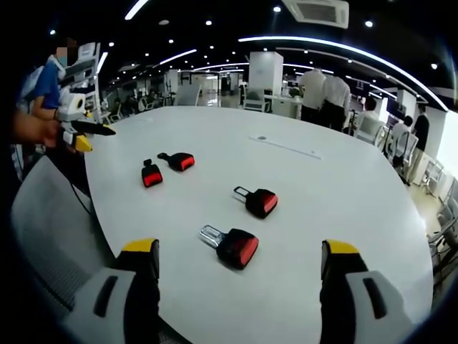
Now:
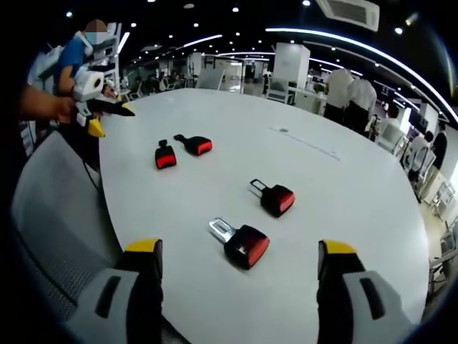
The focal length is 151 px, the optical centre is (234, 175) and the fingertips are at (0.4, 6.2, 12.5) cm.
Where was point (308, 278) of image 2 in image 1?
[304, 274]
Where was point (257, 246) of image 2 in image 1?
[247, 247]
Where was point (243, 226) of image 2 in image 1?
[232, 229]
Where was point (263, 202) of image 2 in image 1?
[248, 206]
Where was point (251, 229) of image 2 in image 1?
[240, 232]
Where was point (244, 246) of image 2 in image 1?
[235, 248]
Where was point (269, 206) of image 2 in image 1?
[254, 209]
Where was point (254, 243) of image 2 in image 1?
[244, 243]
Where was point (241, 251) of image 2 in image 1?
[232, 252]
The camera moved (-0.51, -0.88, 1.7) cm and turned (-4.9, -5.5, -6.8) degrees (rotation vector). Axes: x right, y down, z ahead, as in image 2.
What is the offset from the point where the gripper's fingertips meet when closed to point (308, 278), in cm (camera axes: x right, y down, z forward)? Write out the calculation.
Same point in image 1: (304, 274)
Lens distortion: too large to triangulate
Depth ≈ 15.8 cm
Right of the camera ≈ 10.3 cm
Down from the camera ≈ 14.5 cm
From the fingertips = (right, down, depth) - fingertips = (10.3, 14.5, 15.8) - (0.4, 6.2, 12.5) = (9.9, 8.3, 3.3) cm
Between the fingers? no
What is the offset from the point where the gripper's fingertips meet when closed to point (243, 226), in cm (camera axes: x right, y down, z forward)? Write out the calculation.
Same point in image 1: (232, 229)
Lens distortion: too large to triangulate
Depth ≈ 20.3 cm
Right of the camera ≈ 1.2 cm
Down from the camera ≈ 7.1 cm
From the fingertips = (right, down, depth) - fingertips = (1.2, 7.1, 20.3) - (0.4, 6.2, 12.5) = (0.8, 0.9, 7.8) cm
Between the fingers? no
